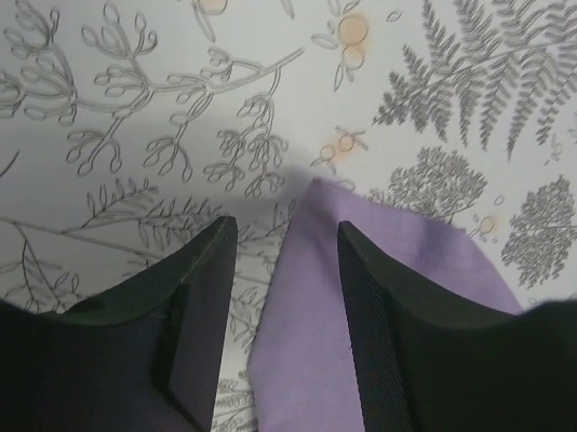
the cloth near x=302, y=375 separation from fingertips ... 0.081 metres
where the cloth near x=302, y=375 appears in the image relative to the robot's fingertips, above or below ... below
